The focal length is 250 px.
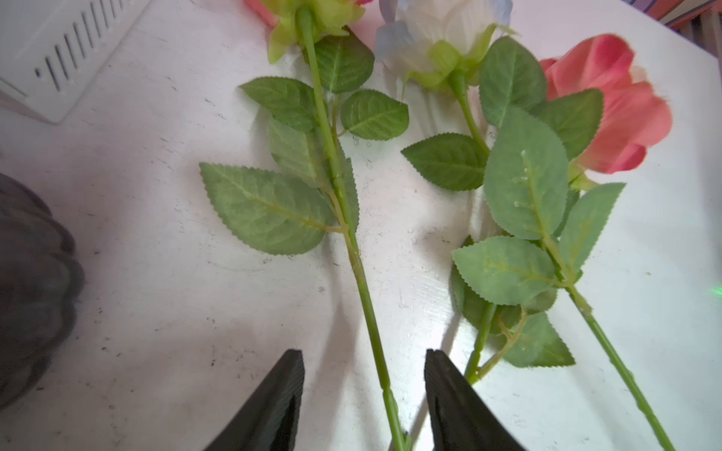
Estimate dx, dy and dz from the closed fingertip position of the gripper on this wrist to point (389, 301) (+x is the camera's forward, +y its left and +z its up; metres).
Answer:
(0.041, -0.015, 0.010)

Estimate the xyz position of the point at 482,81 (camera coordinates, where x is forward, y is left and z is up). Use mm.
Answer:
(147, -70, 77)

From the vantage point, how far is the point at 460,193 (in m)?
0.161

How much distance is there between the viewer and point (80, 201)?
0.113 m

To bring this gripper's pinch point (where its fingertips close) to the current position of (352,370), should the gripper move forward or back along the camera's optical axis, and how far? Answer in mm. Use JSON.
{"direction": "forward", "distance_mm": 29}

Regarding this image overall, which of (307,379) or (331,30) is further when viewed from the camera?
(331,30)

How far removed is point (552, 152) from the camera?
11.6 cm

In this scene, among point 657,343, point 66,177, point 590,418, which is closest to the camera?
point 66,177

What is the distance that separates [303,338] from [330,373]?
21 mm

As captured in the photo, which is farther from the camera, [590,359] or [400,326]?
[590,359]

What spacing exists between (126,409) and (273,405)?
3.26 inches

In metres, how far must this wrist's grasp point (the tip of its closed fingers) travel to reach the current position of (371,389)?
0.040

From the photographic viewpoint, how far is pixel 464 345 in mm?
141

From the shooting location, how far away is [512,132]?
0.112 meters

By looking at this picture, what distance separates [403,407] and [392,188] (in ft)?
0.355

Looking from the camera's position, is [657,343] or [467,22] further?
[657,343]

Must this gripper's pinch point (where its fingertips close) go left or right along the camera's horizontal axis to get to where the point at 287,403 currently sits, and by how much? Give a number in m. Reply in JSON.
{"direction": "left", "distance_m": 0.024}

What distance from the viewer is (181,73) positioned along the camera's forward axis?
0.447 feet

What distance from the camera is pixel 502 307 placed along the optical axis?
13.6cm

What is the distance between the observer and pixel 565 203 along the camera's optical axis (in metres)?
0.126

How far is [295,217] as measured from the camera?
0.392ft

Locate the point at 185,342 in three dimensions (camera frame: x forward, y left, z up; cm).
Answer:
(11.1, 7.8, -5.0)

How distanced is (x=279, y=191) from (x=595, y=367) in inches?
8.38

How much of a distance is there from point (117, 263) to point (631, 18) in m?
0.457

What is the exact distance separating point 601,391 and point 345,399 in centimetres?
15.9

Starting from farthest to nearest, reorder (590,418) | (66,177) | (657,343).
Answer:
(657,343) > (590,418) > (66,177)

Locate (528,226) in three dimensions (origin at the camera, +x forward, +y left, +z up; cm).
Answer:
(12.6, -8.4, -0.2)
